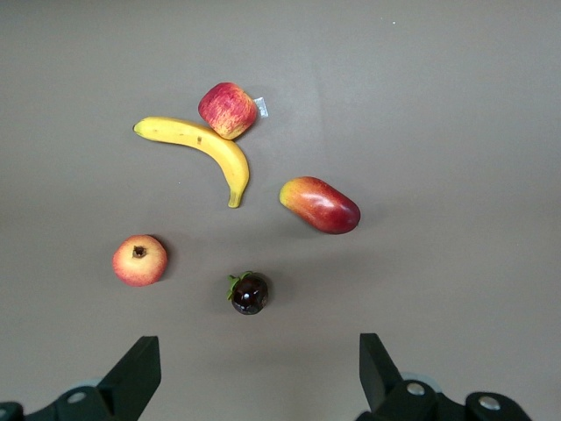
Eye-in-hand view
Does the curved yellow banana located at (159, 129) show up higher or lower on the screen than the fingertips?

higher

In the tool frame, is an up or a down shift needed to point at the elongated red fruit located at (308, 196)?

up

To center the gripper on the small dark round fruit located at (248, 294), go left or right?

left

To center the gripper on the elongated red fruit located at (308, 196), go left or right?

right

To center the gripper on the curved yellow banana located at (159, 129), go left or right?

left

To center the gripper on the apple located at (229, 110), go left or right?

left

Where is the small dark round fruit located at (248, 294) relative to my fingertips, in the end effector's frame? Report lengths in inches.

1.7 left, then 3.5 down, then 13.5 forward

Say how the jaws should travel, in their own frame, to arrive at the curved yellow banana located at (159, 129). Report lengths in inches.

6.6 left, then 6.1 up, then 13.1 forward

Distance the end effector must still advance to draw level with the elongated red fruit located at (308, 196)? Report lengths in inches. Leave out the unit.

12.7

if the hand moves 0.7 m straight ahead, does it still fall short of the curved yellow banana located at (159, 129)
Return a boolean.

false

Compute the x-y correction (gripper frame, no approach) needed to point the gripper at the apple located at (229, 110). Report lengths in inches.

2.4 left, then 6.9 up

